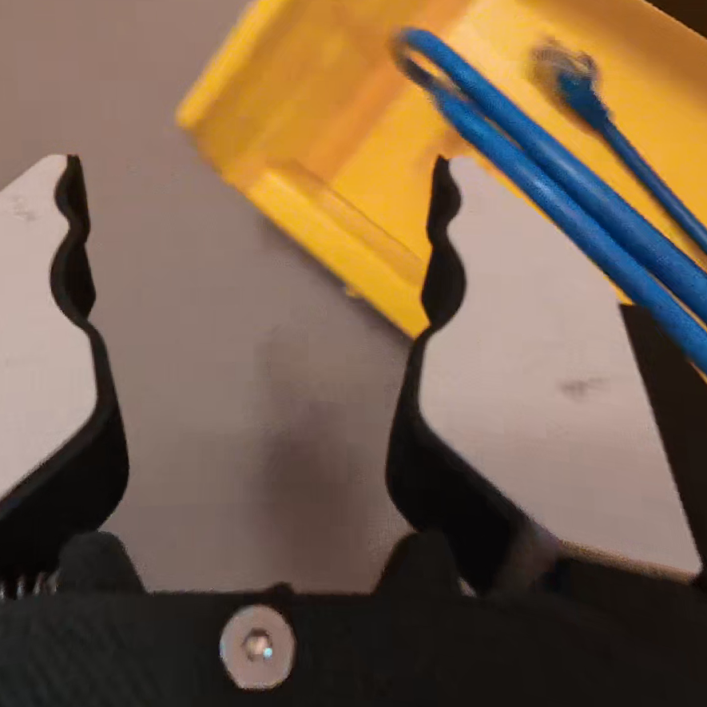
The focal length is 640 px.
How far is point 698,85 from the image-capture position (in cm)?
24.4

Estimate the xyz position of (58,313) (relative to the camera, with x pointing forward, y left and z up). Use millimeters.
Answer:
(83, 40, 5)

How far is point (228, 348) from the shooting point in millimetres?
296

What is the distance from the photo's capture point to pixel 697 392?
0.283ft

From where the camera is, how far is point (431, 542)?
68 millimetres

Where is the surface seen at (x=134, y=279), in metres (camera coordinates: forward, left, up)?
(0.296, 0.105, 0.036)

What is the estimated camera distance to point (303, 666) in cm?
5.7

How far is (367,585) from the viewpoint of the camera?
310mm

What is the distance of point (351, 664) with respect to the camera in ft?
0.186

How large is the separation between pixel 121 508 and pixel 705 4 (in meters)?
0.318

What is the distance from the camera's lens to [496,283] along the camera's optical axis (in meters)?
0.096

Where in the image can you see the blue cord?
[653,270]
